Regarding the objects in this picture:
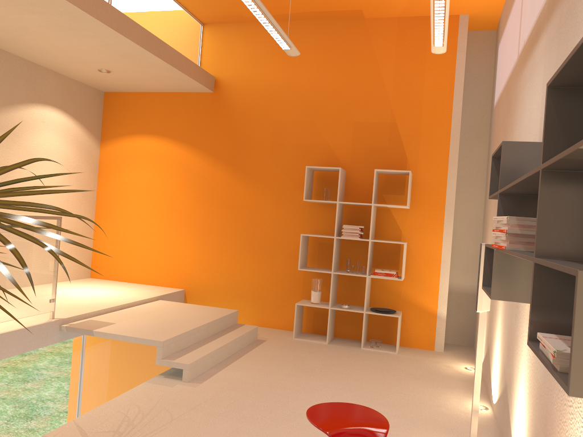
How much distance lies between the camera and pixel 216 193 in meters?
6.54

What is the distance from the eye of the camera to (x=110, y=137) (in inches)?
275

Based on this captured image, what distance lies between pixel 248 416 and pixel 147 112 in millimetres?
4680

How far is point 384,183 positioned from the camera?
19.5ft

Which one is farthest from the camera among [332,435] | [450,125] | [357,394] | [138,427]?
[450,125]

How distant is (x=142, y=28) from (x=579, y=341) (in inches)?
193

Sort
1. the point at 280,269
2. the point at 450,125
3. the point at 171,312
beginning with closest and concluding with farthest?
the point at 171,312
the point at 450,125
the point at 280,269

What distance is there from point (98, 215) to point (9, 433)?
3499 mm

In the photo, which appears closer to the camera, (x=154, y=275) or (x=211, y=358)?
(x=211, y=358)

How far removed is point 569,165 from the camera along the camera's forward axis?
4.57ft

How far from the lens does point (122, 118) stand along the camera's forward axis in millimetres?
6943

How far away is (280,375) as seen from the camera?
4.45 meters

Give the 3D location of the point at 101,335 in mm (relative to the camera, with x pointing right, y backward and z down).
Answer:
(-1622, -4300, 997)

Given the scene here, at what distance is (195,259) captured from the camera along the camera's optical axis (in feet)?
21.6

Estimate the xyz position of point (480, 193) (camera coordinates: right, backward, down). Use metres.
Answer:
(2.29, -6.13, -0.30)

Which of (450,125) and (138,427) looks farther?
(450,125)

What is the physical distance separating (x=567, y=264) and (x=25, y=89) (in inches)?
237

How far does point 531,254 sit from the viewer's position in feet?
5.70

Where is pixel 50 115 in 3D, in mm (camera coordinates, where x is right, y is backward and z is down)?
(-2912, -6098, -1241)

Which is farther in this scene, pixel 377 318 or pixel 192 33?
pixel 192 33

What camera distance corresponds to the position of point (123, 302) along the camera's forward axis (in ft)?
17.8

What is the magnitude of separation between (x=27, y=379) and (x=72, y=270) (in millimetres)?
2679

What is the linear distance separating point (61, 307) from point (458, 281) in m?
4.46
